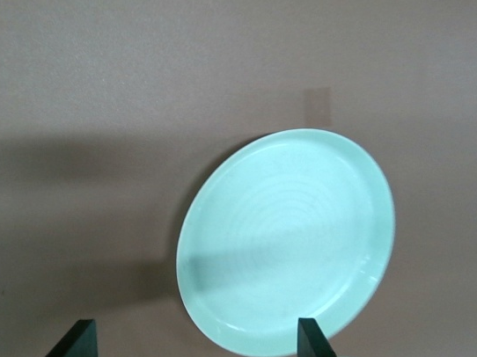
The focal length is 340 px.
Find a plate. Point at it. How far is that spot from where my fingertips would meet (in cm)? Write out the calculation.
Where the fingertips would meet: pixel (196, 326), depth ≈ 16.4 cm
Plate: pixel (287, 237), depth ≈ 27.2 cm
Ahead = object depth − fingertip depth = 27.2 − 16.4 = 10.8 cm
Right of the fingertips ≈ 6.5 cm
Down from the fingertips ≈ -3.0 cm
Distance = √(ahead² + right² + down²) = √(10.8² + 6.5² + (-3.0)²) = 13.0 cm
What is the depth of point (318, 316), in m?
0.299
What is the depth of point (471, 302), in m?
0.367
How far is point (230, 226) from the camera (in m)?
0.254
